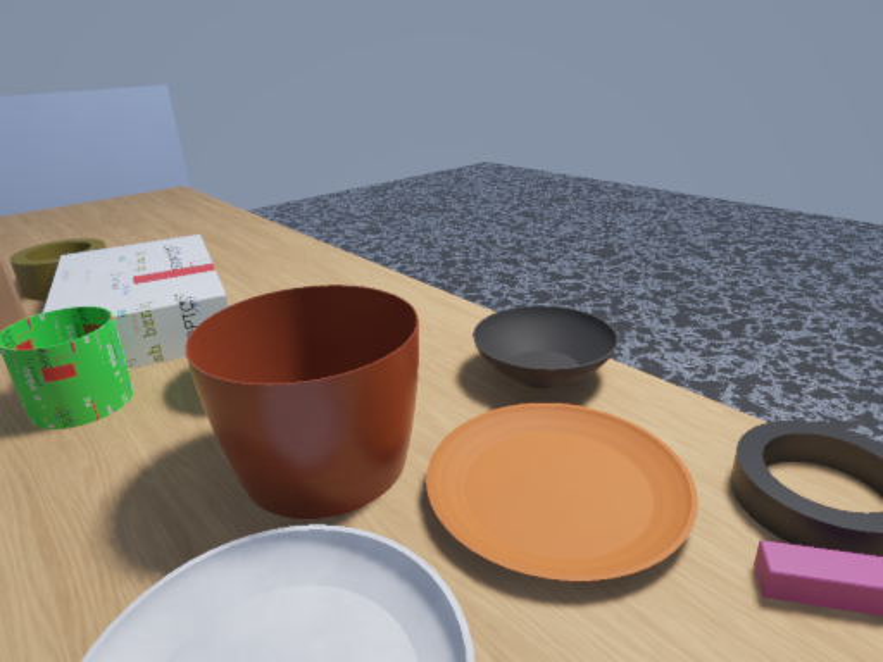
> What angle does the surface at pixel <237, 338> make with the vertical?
4°
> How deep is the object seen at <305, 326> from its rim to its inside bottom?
10.3 cm
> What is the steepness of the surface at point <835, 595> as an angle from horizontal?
90°
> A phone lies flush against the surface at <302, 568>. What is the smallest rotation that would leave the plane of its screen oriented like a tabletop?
31°
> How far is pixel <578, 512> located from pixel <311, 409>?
17.9 cm
